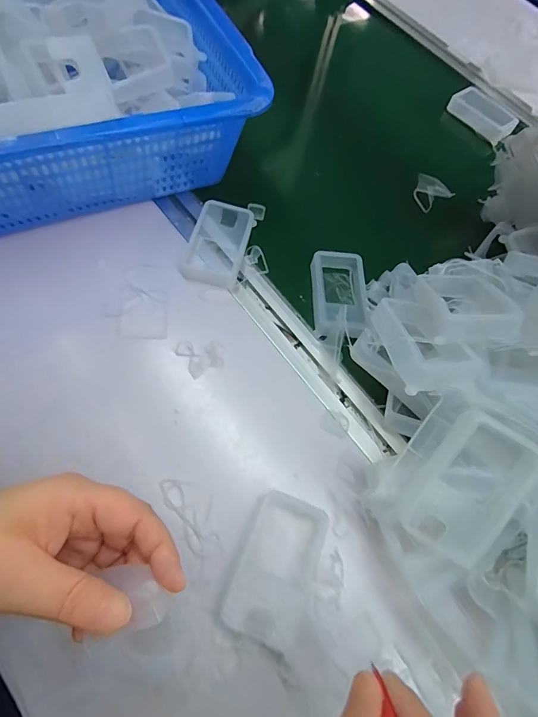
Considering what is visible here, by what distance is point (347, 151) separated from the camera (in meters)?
1.026

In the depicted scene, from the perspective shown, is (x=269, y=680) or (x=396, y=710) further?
(x=269, y=680)

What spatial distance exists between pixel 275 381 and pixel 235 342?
0.053 metres

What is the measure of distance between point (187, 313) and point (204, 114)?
0.557ft

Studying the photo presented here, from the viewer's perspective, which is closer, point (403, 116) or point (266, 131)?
point (403, 116)

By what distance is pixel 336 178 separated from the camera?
1086 millimetres

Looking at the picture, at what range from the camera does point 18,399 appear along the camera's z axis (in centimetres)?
33.8

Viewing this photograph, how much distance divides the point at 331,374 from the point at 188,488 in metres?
0.162

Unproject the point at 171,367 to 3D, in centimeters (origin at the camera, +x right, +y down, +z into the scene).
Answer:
(-8.7, 0.8, 35.1)

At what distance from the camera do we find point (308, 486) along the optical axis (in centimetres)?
32.1

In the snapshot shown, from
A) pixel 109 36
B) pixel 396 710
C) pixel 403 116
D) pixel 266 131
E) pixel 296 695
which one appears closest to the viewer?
pixel 396 710

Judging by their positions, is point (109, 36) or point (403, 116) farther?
point (403, 116)

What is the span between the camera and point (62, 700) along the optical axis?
24.8cm

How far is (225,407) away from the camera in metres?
0.344

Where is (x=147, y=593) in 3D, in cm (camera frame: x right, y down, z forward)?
(-5.5, 10.7, 18.2)

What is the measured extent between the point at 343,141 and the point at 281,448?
3.088 ft

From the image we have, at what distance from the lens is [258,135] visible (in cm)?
104.2

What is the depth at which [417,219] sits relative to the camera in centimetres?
106.1

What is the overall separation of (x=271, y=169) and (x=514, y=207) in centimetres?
74.7

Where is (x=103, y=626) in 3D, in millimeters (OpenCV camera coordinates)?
(-72, 117, 173)

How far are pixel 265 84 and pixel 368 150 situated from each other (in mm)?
758

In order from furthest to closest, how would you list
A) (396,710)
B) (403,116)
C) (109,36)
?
1. (403,116)
2. (109,36)
3. (396,710)

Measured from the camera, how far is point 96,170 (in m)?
0.349
